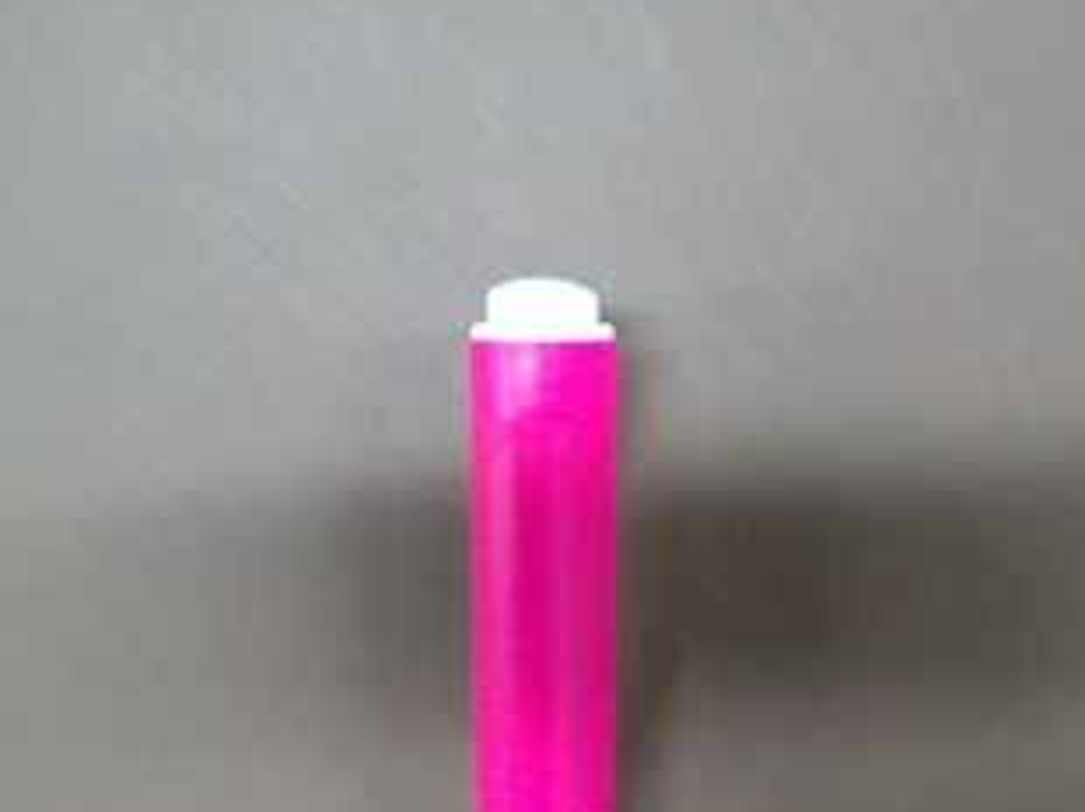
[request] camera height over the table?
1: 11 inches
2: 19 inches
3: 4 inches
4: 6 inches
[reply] 4
